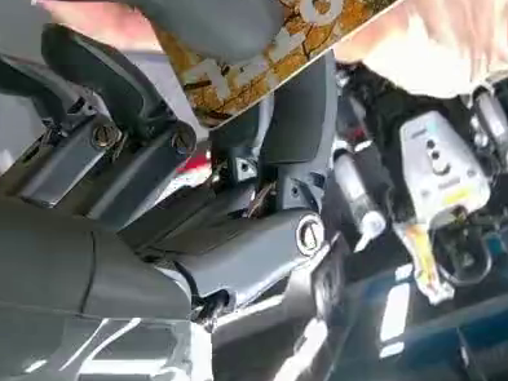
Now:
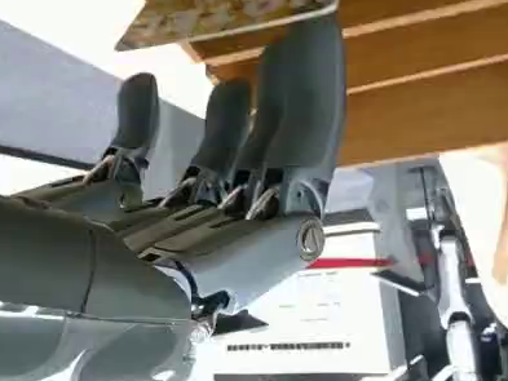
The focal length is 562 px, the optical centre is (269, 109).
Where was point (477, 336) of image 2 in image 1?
[360, 164]
